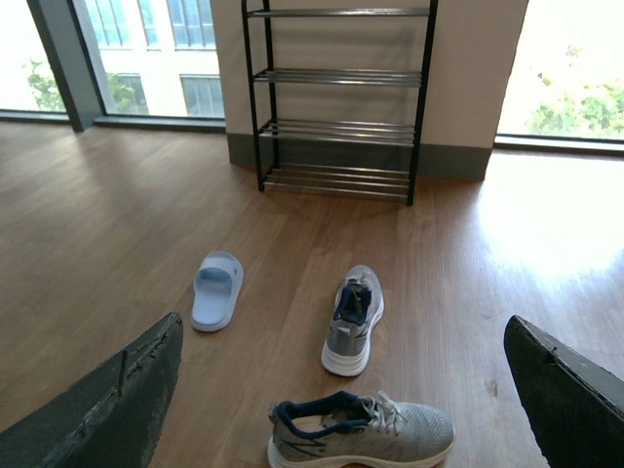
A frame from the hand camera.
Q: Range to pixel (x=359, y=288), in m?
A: 0.710 meters from the camera.
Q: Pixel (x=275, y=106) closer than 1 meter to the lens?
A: No.
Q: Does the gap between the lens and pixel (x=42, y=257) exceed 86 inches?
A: No.
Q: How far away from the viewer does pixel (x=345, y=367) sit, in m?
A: It's about 0.690 meters away.
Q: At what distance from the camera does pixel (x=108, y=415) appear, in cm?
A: Somewhere near 6.8 centimeters.
